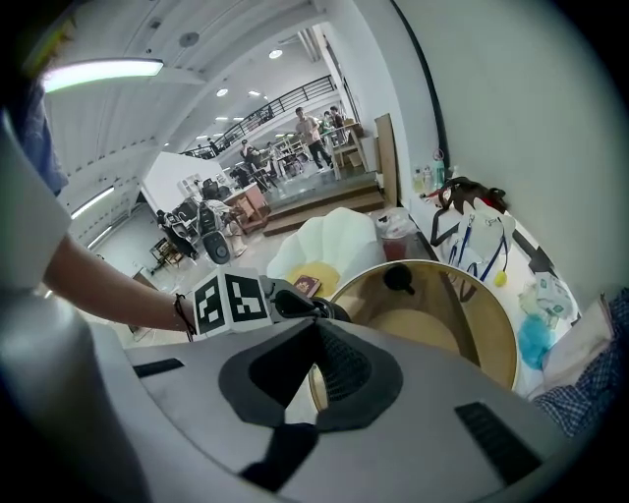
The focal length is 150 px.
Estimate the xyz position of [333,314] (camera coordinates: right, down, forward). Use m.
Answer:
(0.033, 0.125, 0.263)

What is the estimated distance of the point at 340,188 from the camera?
2.124 metres

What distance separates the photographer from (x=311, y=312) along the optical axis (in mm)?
267

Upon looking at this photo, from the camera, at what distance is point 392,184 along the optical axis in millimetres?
1427

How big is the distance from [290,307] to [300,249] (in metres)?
0.889

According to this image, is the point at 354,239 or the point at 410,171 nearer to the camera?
the point at 354,239

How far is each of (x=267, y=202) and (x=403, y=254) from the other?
2.621m

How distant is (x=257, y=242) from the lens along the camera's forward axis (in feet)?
7.548

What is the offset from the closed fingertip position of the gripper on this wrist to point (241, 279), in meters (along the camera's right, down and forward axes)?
(-0.080, -0.016, 0.055)

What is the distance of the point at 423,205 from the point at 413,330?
0.777 m

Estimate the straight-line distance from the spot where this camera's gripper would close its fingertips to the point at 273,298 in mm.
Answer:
139

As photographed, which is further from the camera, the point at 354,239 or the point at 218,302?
the point at 354,239

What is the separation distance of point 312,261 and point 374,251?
0.527 meters

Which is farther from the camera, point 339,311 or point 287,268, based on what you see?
point 287,268

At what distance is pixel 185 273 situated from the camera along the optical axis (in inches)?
103.80

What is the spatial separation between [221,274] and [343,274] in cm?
72.0

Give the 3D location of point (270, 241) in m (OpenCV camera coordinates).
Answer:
(-0.662, -0.104, 2.128)

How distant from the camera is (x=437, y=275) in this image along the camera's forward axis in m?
0.451

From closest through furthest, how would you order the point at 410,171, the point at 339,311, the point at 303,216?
the point at 339,311, the point at 410,171, the point at 303,216

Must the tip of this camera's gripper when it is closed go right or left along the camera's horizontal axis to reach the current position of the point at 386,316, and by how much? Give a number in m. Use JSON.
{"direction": "right", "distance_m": 0.334}

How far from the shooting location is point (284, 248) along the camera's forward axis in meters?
1.199

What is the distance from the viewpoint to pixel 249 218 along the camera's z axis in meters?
2.602

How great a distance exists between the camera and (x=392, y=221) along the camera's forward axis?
95.5 cm

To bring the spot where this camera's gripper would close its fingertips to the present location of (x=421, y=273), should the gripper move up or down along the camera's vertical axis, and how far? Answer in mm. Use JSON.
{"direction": "down", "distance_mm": 41}

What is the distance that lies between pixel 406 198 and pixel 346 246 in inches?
34.07

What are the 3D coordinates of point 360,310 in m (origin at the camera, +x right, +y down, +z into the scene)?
(0.177, 0.251, 0.557)

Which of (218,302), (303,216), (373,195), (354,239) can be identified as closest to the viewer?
(218,302)
